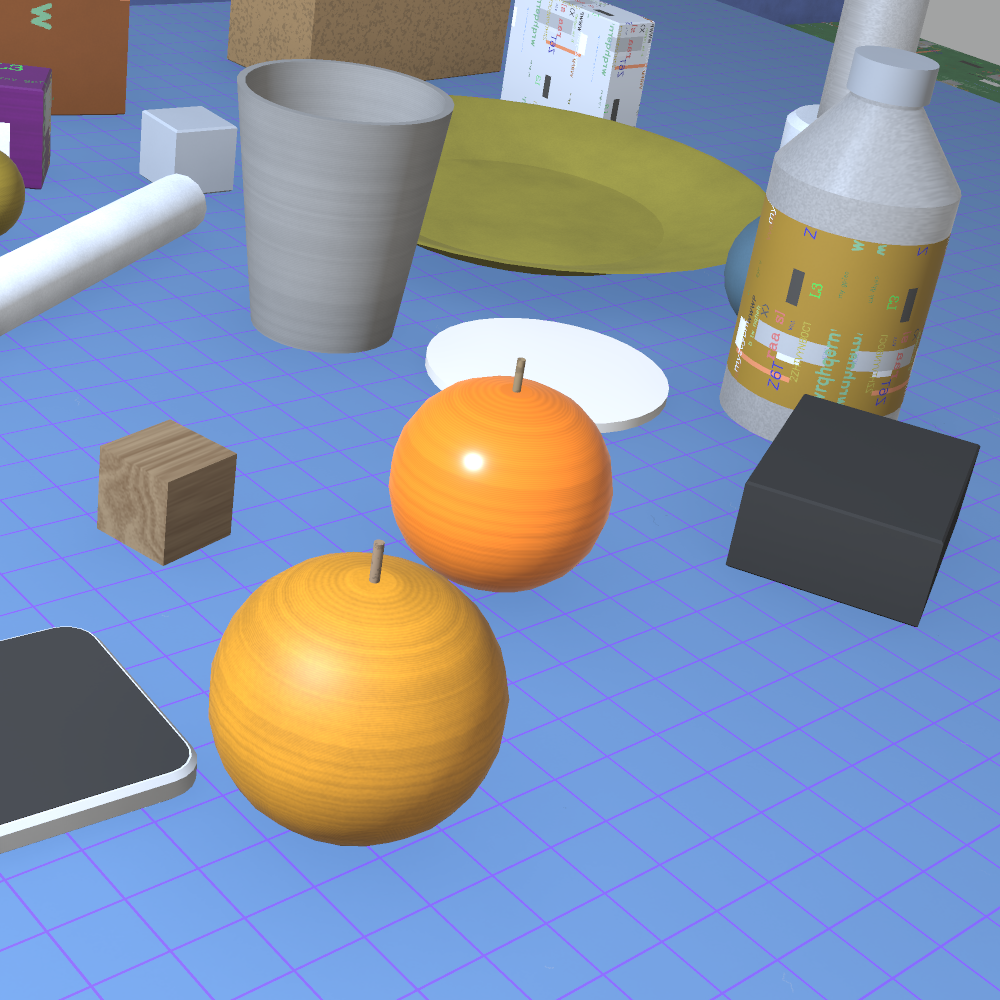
Which is nearest the camera out of the block near x=188, y=147 and the coaster near x=557, y=363?
(A) the block (B) the coaster
Answer: B
Which is further into the scene, the surface at x=216, y=727 or the cube near x=166, y=491?
(A) the cube near x=166, y=491 (B) the surface at x=216, y=727
Answer: A
From this vantage point, how far off is the cup near x=334, y=196?
(A) 165 mm (B) 318 mm (C) 614 mm (D) 86 mm
Answer: C
Estimate how far from the lens the surface at x=797, y=419 is.
(A) 585 mm (B) 1242 mm (C) 276 mm
Answer: A
What depth does the camera see the surface at x=839, y=436 at?
(A) 127 mm (B) 578 mm (C) 270 mm (D) 59 mm
Answer: B
